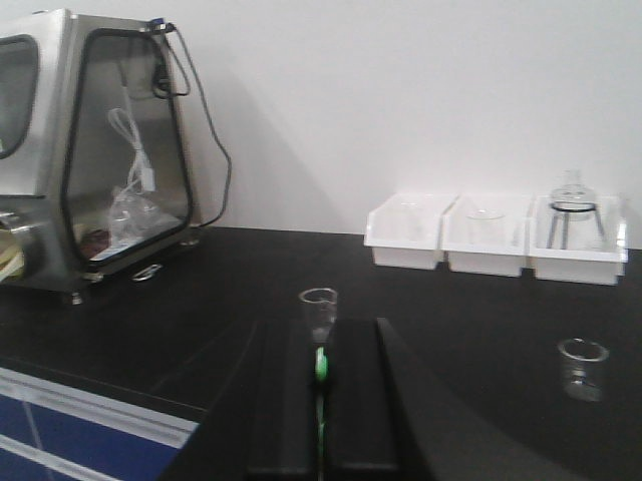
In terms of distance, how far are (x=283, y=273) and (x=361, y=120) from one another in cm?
42.4

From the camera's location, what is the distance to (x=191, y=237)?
1349mm

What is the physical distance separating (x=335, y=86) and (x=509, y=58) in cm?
39.7

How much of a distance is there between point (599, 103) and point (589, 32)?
0.138m

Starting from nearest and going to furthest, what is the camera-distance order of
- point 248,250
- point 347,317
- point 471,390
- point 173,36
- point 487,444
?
point 487,444 → point 471,390 → point 347,317 → point 248,250 → point 173,36

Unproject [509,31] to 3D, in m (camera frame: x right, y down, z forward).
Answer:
(0.385, -0.395, 1.020)

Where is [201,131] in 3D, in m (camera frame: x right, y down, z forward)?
(-0.342, -0.269, 1.436)

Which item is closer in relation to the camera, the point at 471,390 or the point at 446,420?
the point at 446,420

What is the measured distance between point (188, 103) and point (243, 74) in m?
0.207

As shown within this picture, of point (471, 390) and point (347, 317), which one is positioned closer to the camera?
point (471, 390)

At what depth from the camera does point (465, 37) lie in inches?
41.68

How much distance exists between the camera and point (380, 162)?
1.225m

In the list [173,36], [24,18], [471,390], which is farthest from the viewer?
[173,36]

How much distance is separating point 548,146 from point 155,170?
911mm

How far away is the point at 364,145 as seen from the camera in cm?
123.0

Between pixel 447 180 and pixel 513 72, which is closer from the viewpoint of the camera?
pixel 513 72

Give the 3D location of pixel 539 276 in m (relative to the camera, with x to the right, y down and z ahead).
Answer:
(0.408, 0.096, 0.931)

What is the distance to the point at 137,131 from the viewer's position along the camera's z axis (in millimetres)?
1203

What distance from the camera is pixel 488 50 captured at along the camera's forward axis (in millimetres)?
1048

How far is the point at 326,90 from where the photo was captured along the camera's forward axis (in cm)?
123.1

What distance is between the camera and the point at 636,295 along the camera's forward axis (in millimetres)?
834

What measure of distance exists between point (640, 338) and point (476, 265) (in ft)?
1.029

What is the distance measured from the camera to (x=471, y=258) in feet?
3.195
